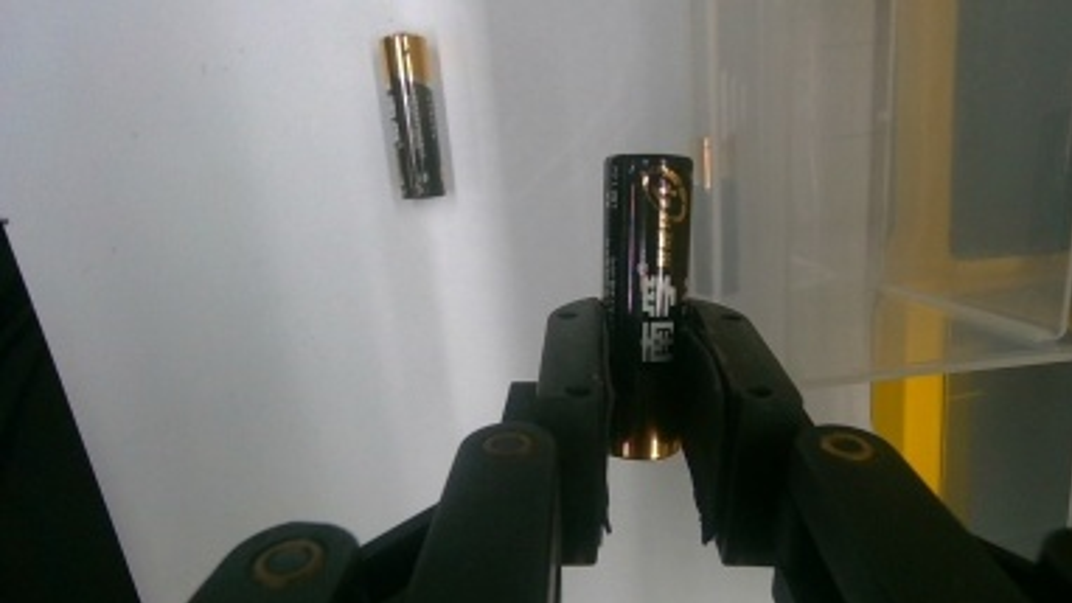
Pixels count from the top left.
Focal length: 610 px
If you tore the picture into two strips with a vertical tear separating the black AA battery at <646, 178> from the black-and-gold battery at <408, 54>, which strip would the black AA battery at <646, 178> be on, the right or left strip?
Right
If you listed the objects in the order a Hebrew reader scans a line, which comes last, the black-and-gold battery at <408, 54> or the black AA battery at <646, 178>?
The black-and-gold battery
